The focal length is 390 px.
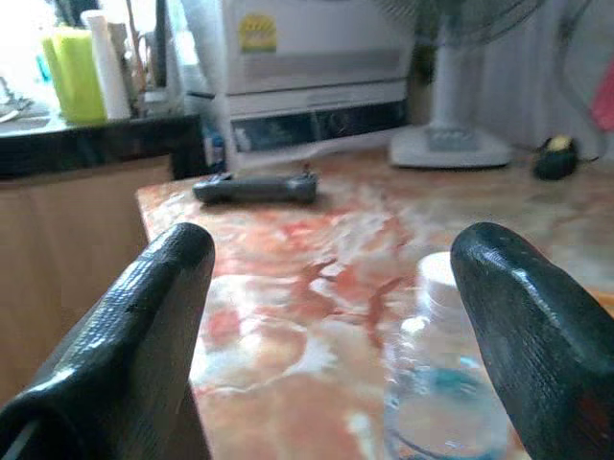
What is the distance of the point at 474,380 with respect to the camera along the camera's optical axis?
5.75 inches

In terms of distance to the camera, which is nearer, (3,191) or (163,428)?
(163,428)

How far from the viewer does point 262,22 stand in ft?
2.951

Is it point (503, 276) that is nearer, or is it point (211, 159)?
point (503, 276)

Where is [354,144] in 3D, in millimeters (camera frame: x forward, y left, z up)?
(1099, -127, 228)

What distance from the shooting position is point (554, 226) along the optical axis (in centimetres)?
50.1

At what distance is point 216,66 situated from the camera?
0.953 m

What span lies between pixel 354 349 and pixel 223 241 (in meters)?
0.269

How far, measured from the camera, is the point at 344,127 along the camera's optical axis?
110.6cm

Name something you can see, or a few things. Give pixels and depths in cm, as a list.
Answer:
- bottle (444,384): 14.7 cm

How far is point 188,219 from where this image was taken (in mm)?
599

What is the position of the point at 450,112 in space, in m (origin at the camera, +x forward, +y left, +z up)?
(0.870, -0.316, 0.251)

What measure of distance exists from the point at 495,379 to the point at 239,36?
0.956 metres

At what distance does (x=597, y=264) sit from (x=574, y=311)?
0.428m

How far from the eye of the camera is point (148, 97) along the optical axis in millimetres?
1027

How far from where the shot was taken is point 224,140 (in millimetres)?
1032

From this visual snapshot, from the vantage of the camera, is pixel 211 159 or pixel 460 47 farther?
pixel 211 159
